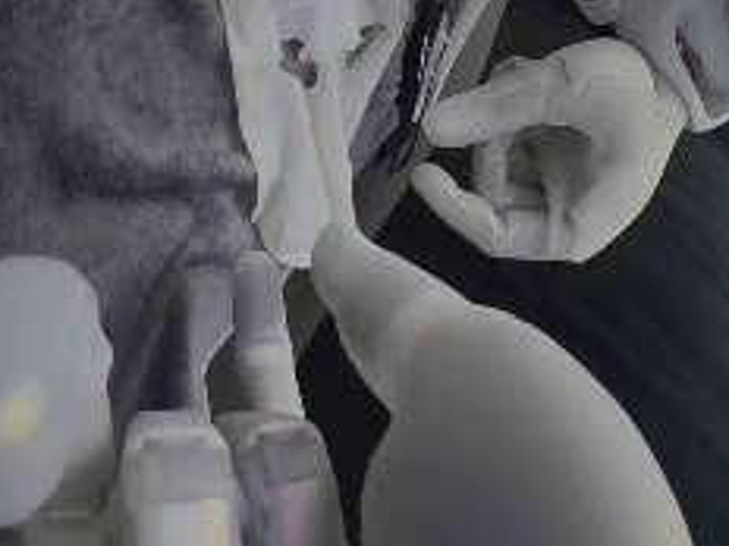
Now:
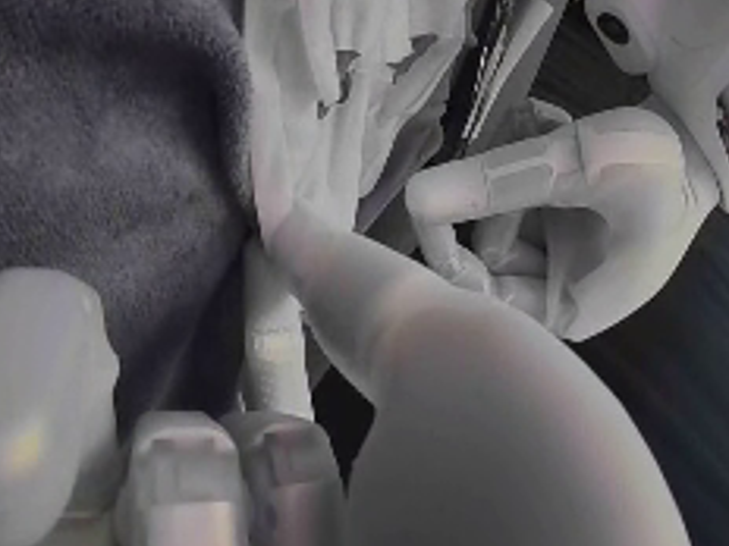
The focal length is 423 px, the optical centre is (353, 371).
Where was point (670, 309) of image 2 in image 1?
[645, 268]
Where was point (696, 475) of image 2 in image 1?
[679, 428]
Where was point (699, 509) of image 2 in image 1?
[684, 461]
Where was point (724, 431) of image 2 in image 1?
[705, 383]
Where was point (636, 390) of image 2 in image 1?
[614, 350]
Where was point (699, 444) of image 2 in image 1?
[680, 397]
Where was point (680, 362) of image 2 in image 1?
[657, 319]
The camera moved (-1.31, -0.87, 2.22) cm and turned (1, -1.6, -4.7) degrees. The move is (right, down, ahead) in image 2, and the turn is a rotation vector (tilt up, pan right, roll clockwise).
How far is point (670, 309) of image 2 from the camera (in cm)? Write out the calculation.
Match in image 1: (645, 268)
Lens distortion: too large to triangulate
Estimated depth ≈ 103.6 cm
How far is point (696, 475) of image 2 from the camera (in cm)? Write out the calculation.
Match in image 1: (679, 428)
Lens distortion: too large to triangulate
Estimated depth ≈ 90.0 cm
